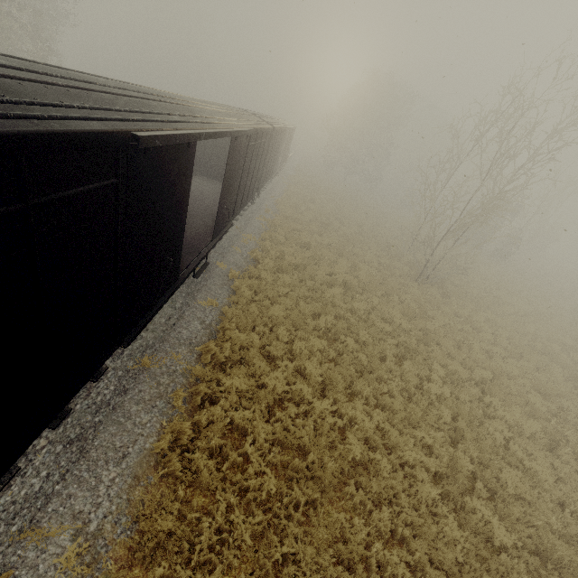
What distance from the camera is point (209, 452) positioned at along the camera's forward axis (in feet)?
19.4

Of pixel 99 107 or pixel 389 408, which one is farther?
pixel 389 408

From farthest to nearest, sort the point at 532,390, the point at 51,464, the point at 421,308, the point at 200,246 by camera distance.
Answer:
the point at 421,308 > the point at 532,390 > the point at 200,246 > the point at 51,464

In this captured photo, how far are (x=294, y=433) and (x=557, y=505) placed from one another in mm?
6967

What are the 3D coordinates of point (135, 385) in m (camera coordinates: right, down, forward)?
(-3.29, 2.05, 6.17)

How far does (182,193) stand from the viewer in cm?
590

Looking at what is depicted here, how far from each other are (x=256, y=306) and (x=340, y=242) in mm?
10748

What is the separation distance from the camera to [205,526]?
4750 millimetres

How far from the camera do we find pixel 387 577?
5.02 metres

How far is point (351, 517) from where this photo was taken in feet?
19.1

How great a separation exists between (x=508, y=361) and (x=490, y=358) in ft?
2.06

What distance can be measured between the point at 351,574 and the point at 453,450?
3.96 m

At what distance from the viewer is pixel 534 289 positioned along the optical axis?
24516mm

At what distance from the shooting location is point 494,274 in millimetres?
24500

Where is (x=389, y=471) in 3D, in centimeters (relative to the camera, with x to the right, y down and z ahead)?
(238, 433, 684)

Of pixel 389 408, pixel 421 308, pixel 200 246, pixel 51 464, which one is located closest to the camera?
pixel 51 464

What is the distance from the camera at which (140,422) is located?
5574 millimetres

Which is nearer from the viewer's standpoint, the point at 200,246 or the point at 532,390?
the point at 200,246

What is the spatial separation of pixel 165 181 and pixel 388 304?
1167cm

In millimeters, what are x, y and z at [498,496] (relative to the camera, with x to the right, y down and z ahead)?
(5134, 5068, 7066)

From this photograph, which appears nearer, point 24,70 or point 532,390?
point 24,70

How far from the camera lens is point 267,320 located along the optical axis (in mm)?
9797
